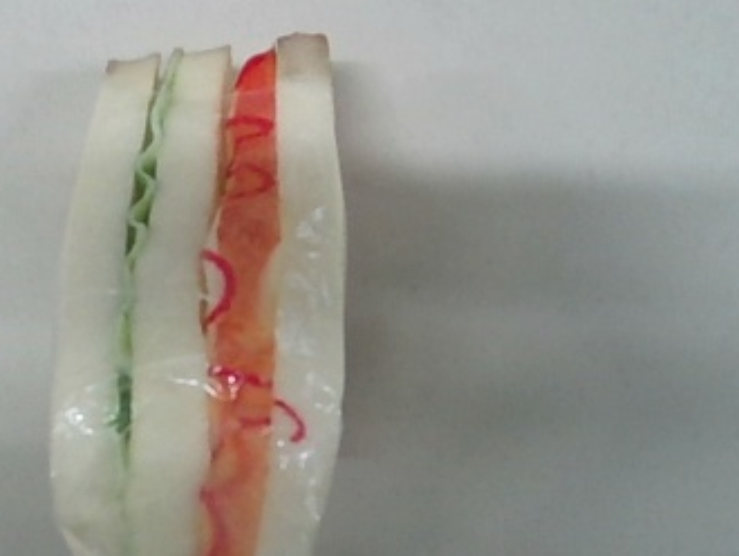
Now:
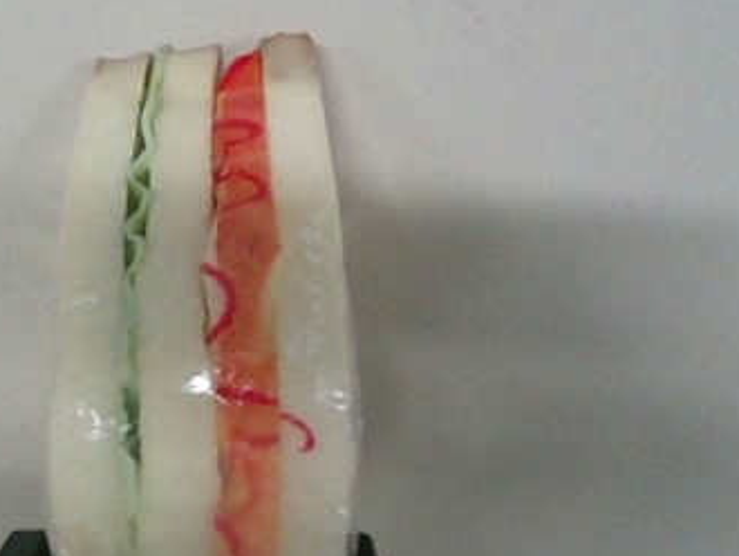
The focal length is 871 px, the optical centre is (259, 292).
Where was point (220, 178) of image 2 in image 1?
[229, 172]
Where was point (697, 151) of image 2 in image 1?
[649, 123]
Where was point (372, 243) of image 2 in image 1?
[363, 217]
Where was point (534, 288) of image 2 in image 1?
[508, 251]
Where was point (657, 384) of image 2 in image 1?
[622, 333]
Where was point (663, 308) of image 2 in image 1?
[625, 264]
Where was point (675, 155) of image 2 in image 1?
[629, 128]
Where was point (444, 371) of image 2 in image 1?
[431, 328]
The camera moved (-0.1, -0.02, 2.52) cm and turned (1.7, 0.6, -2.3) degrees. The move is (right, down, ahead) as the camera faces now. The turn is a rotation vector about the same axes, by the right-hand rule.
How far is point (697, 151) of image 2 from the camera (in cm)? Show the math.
Same point in image 1: (649, 123)
Lens distortion: small
Corrected for the turn = (649, 123) rotated by (-1.7, -0.6, 2.3) degrees = (642, 166)
Disparity in x = 642 - 697 = -55 px
Pixels from centre = 642 - 259 = 383 px
Depth = (focal length · move right - pixels from centre · move ahead) / disparity = (871 · (-0.1) - 383 · 2.52) / (-55) = (-87.1 - 965.16) / (-55) = -1052.26 / (-55) = 19.1 cm
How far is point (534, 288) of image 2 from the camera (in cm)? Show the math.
Same point in image 1: (508, 251)
Lens distortion: small
Corrected for the turn = (508, 251) rotated by (-1.7, -0.6, 2.3) degrees = (499, 287)
Disparity in x = 499 - 534 = -35 px
Pixels from centre = 499 - 259 = 240 px
Depth = (focal length · move right - pixels from centre · move ahead) / disparity = (871 · (-0.1) - 240 · 2.52) / (-35) = (-87.1 - 604.8) / (-35) = -691.9 / (-35) = 19.8 cm
